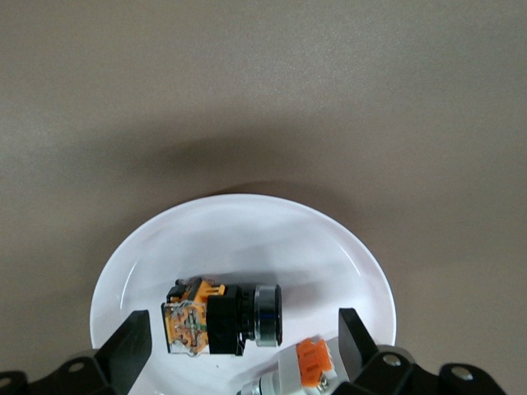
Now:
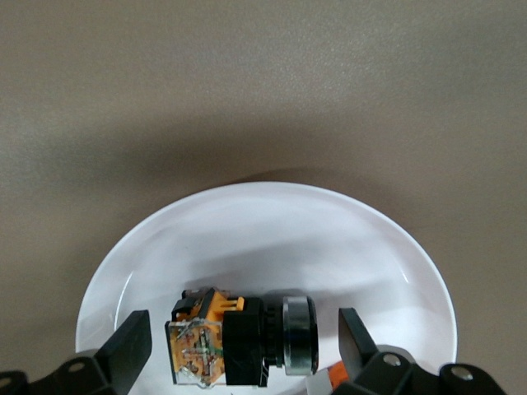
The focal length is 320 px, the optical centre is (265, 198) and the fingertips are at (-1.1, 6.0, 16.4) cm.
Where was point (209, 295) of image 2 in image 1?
[197, 283]
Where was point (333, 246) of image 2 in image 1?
[297, 244]
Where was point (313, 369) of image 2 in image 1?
[277, 341]
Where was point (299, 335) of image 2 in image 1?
[267, 314]
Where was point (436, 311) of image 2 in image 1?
[379, 295]
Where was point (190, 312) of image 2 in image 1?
[181, 296]
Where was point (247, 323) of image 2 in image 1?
[226, 305]
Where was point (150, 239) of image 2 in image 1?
[149, 238]
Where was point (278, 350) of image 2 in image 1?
[250, 326]
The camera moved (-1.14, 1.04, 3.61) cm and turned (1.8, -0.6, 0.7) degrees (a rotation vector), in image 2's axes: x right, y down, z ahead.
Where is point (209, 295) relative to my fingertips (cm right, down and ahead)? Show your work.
Match in image 1: (197, 283)
Lens distortion: small
Corrected for the turn = (197, 283) rotated by (-1.8, 0.6, -0.7) degrees = (201, 294)
Parallax in x = 201 - 209 = -8 px, too small to triangulate
Depth ≈ 16.1 cm
Right of the camera = (x - centre x) * depth / focal length = (209 - 265) * 16.1 / 320 = -2.8 cm
Down from the camera = (y - centre y) * depth / focal length = (295 - 198) * 16.1 / 320 = 4.9 cm
From the fingertips = (right, down, depth) - fingertips = (-2.8, 4.9, 16.1) - (-1.1, 6.0, 16.4) = (-1.7, -1.1, -0.3) cm
Is that point where the fingertips would close? maybe
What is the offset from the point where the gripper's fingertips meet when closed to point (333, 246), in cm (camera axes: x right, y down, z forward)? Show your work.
Match in image 1: (297, 244)
Lens distortion: small
Corrected for the turn = (297, 244) rotated by (-1.8, 0.6, -0.7) degrees = (301, 254)
Parallax in x = 301 - 333 = -32 px
Pixels from centre = 301 - 265 = 36 px
Depth = (focal length * move right - pixels from centre * move ahead) / parallax = (320 * (-1.14) - 36 * 3.61) / (-32) = (-364.8 - 129.96) / (-32) = -494.76 / (-32) = 15.5 cm
Right of the camera = (x - centre x) * depth / focal length = (333 - 265) * 15.5 / 320 = 3.3 cm
Down from the camera = (y - centre y) * depth / focal length = (246 - 198) * 15.5 / 320 = 2.3 cm
From the fingertips = (right, down, depth) - fingertips = (3.3, 2.3, 15.5) - (-1.1, 6.0, 16.4) = (4.4, -3.7, -0.9) cm
Is that point where the fingertips would close? no
